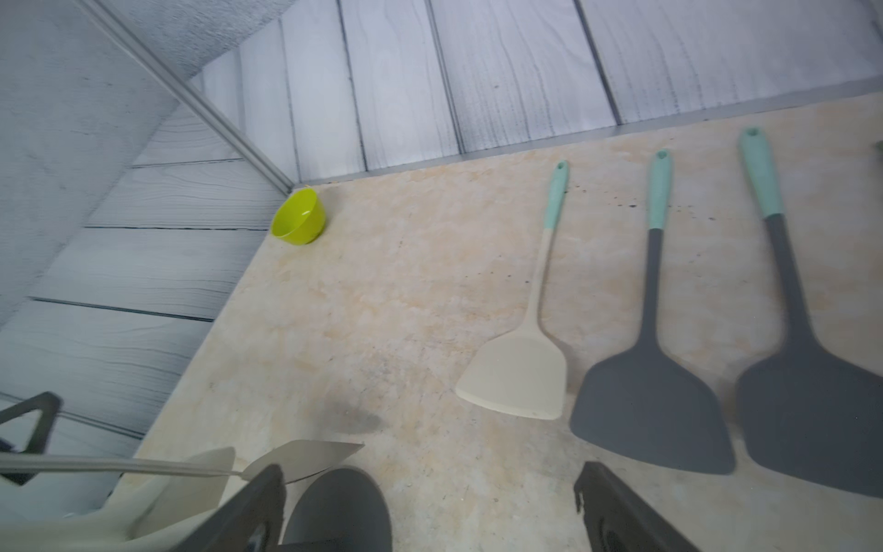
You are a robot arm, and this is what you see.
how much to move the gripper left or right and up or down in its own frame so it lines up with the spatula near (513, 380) It's 6.7 cm right and 9.9 cm down.
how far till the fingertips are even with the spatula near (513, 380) 15.2 cm ahead.
